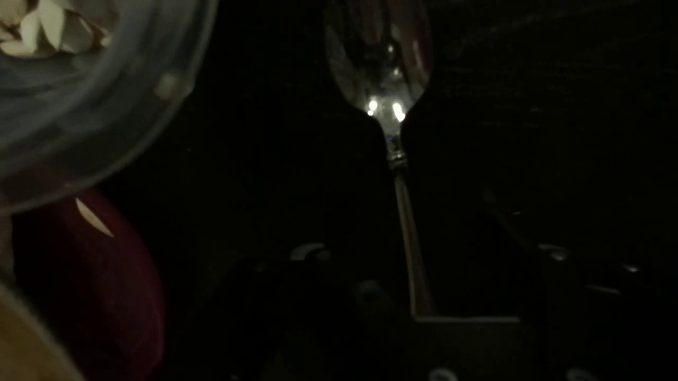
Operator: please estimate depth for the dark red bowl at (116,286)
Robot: about 7.4 inches
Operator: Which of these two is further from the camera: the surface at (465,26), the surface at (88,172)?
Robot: the surface at (465,26)
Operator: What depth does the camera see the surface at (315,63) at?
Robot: about 5.7 inches
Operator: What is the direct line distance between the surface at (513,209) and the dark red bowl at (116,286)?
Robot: about 7.3 inches
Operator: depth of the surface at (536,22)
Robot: about 5.2 inches
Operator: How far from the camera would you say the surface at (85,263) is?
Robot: about 7.2 inches
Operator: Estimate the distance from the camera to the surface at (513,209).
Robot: about 6.4 inches
